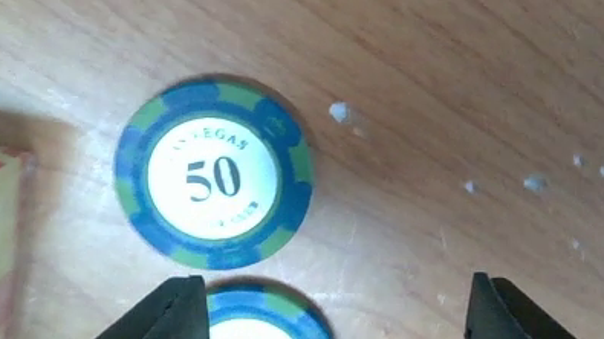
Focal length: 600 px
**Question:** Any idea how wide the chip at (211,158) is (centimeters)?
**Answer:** 3.9 centimeters

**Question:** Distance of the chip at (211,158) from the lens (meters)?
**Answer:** 0.119 meters

